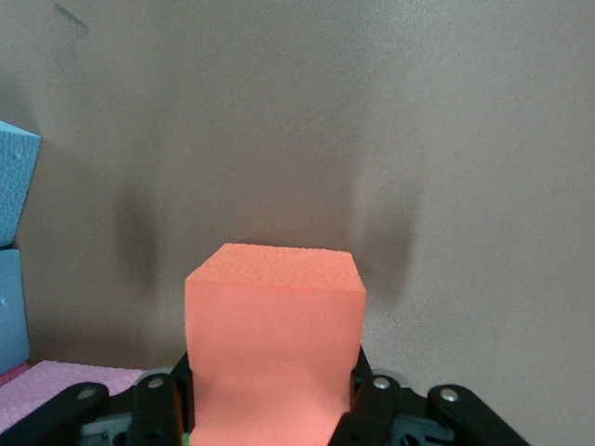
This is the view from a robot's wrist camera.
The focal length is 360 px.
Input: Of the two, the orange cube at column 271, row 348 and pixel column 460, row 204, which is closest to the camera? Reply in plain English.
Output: The orange cube at column 271, row 348.
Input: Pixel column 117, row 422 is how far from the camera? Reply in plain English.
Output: Estimated at 10.4 cm.
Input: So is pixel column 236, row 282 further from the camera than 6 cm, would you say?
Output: Yes.
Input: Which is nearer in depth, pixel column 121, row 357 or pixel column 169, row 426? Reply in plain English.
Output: Pixel column 169, row 426.
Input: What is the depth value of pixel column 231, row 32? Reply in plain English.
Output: It's about 16.7 cm away.
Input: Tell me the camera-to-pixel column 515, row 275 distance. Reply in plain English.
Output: Close to 17.0 cm.
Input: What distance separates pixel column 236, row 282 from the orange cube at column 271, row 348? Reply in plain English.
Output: Estimated: 2.5 cm.
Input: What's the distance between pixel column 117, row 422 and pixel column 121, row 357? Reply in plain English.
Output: About 9.7 cm.
